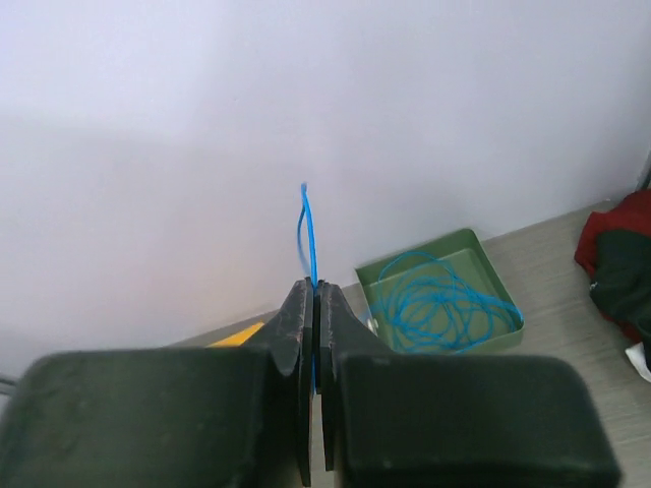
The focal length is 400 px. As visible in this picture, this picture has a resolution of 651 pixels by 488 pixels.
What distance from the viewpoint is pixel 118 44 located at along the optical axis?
34.1cm

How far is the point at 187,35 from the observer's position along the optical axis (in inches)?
13.55

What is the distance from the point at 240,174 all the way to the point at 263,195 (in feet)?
0.150

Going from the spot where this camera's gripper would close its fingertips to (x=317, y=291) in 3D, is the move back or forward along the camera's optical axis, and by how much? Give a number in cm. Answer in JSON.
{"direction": "back", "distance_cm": 1.8}

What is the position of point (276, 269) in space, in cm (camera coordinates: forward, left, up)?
(64.3, 8.2, -4.3)

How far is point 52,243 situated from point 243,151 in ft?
0.955

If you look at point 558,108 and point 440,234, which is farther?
point 440,234

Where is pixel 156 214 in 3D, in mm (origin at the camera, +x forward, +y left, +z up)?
(505, 217, 38)

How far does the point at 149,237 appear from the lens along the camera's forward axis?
537mm

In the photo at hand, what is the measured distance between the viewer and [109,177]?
1.476 ft

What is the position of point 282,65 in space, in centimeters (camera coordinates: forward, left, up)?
(38.0, 4.3, 17.0)

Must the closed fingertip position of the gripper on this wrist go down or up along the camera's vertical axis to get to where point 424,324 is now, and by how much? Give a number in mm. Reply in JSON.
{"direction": "down", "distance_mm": 109}

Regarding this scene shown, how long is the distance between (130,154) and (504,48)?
406 millimetres

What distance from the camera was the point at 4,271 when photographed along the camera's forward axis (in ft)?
1.787

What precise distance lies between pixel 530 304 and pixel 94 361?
64.4cm

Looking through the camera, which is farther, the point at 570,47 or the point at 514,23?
the point at 570,47

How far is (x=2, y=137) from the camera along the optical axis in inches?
15.42

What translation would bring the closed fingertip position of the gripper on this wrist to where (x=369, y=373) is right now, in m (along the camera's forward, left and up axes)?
(-0.117, -0.006, 0.007)

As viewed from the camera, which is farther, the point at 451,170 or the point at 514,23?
the point at 451,170

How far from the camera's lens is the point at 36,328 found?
2.189 ft

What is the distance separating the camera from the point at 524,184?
0.571 metres

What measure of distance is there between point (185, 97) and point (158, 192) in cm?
13.8

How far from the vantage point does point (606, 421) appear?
48.2cm

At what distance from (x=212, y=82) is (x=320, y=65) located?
0.349ft

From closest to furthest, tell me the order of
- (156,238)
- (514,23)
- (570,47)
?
(514,23) < (570,47) < (156,238)

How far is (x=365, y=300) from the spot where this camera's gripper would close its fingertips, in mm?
544

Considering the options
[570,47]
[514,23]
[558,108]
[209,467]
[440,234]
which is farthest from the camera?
[440,234]
